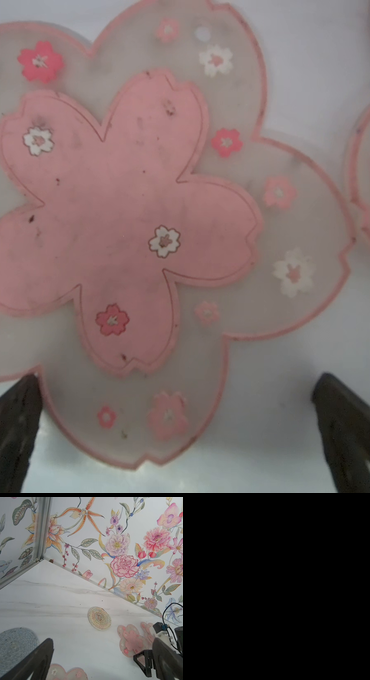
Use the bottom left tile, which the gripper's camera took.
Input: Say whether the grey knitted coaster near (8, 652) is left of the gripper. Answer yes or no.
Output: yes
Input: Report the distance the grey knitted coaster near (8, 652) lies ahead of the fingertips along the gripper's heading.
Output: Something like 0.090 meters.
